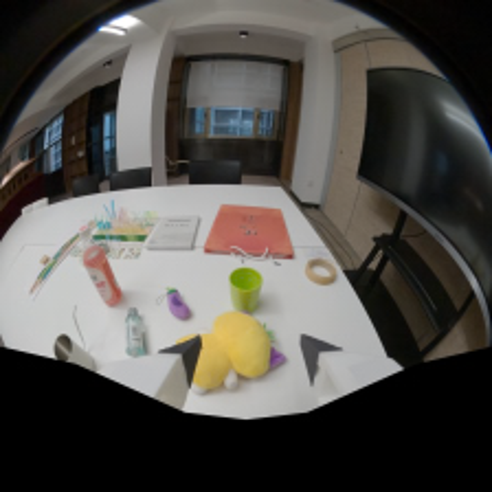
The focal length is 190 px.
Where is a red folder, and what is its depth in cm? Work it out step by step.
Location: (253, 229)
Opposite edges: (211, 228), (287, 234)
Size in pixels = √((287 - 211)² + (234 - 228)²) = 76 px
True size ≈ 29.6 cm
Distance = focal length · true size / size in pixels = 190 · 29.6 / 76 = 74.0 cm
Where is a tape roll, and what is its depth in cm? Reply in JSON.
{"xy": [319, 280], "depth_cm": 52.3}
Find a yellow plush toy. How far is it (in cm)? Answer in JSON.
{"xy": [236, 343], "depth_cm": 28.7}
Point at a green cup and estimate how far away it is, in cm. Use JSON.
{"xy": [244, 282], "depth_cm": 45.5}
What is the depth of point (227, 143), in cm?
434.7
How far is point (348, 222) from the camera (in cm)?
213.5
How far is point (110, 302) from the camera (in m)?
0.39
